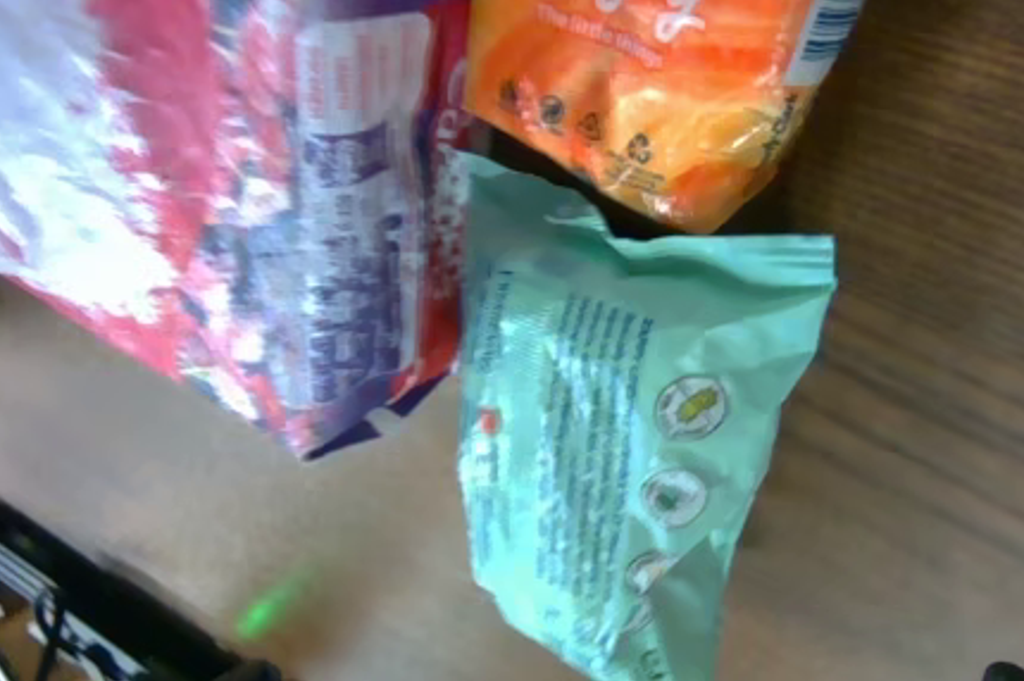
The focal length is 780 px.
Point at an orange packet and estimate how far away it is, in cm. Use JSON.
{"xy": [653, 86], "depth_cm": 11.6}
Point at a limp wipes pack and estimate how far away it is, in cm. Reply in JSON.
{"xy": [641, 341], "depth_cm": 12.7}
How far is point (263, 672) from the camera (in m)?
0.09
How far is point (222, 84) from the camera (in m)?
0.11
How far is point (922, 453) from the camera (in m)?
0.15
